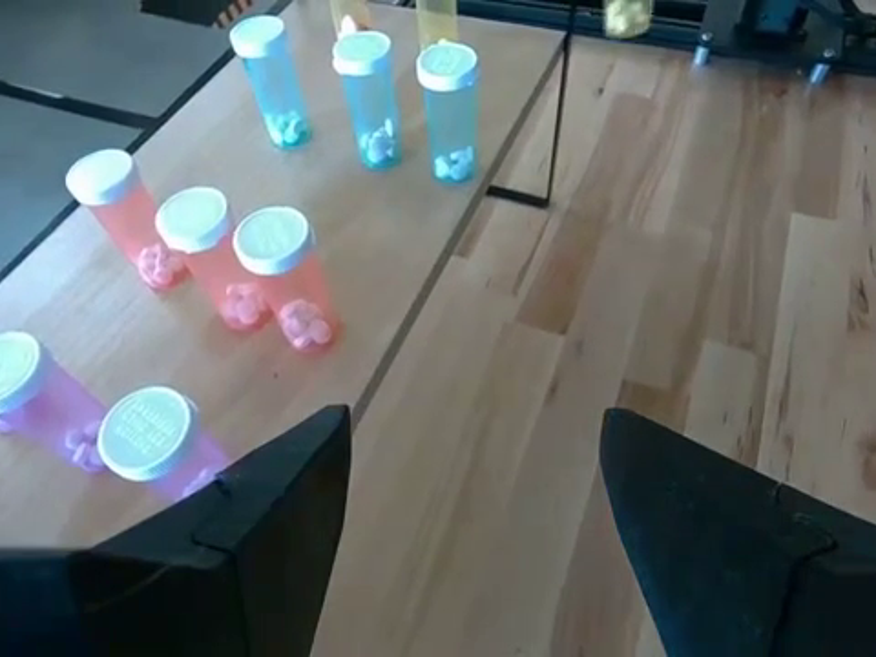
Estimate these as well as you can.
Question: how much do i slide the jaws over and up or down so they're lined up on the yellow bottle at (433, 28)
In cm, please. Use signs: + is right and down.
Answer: -1.2, -11.0

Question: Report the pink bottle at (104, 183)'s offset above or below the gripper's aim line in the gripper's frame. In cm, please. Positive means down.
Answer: -3.2

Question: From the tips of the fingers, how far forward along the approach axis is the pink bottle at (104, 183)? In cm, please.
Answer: 13.9

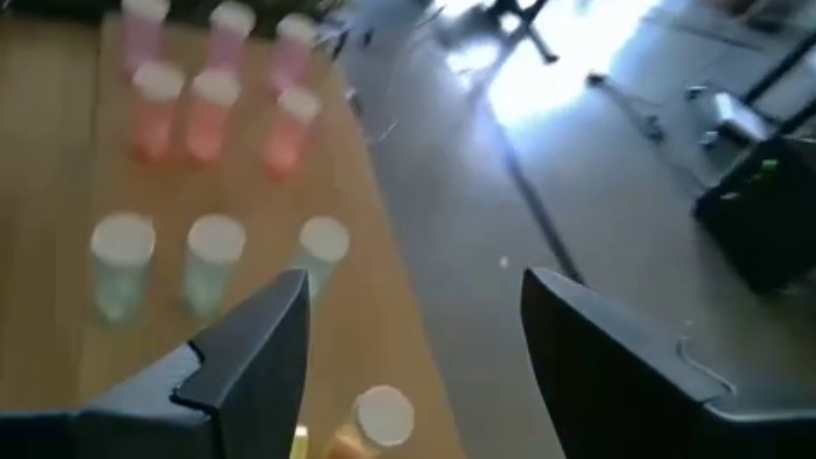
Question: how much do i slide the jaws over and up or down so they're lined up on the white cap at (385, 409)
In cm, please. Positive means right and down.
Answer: -0.5, 11.9

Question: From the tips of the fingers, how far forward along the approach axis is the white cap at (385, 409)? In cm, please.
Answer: 10.1

